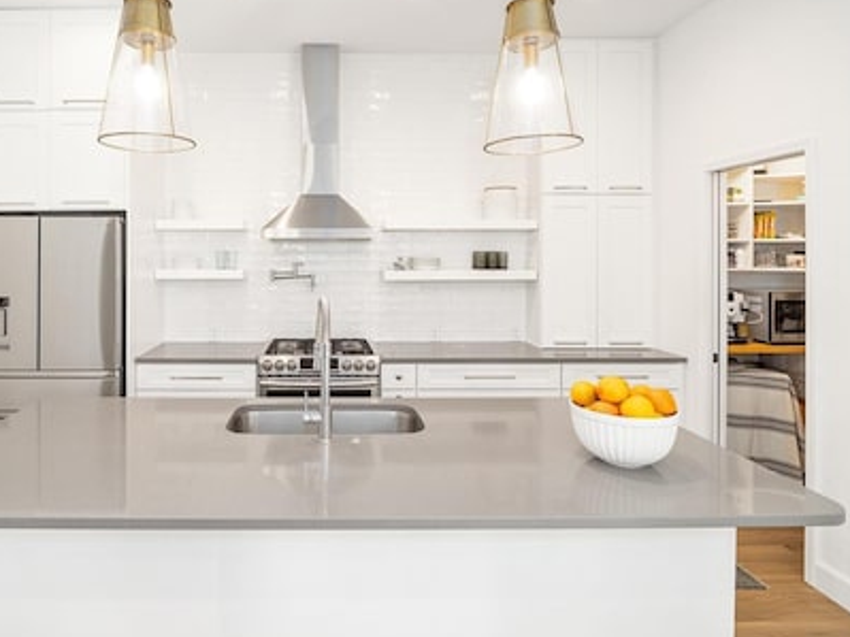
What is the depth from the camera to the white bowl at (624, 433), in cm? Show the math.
Edges: (571, 425), (678, 435)
Physical size parallel to the image plane ≈ 27.8 cm
Size in the image = √((678 - 571)² + (435 - 425)²) = 107 px
Focal length ≈ 680 px
Distance = focal length × physical size / size in the image = 680 × 27.8 / 107 = 176.7 cm
